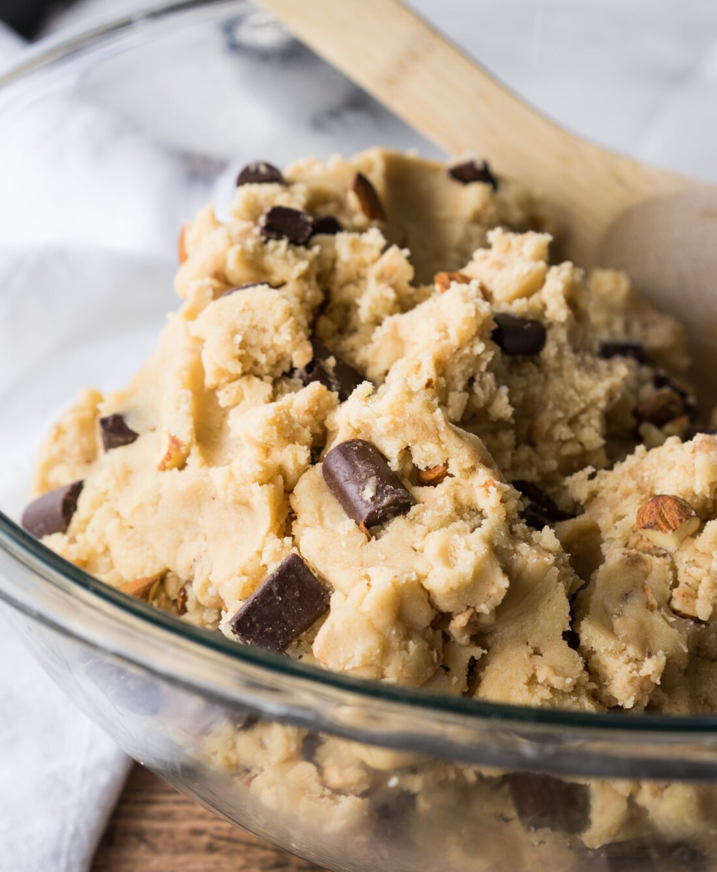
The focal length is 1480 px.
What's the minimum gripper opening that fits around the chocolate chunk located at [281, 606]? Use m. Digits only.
0.011
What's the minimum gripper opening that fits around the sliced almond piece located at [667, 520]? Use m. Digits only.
0.009
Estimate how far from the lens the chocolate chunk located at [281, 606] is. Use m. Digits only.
0.246
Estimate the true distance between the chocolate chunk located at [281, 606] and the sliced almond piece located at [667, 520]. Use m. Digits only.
0.069
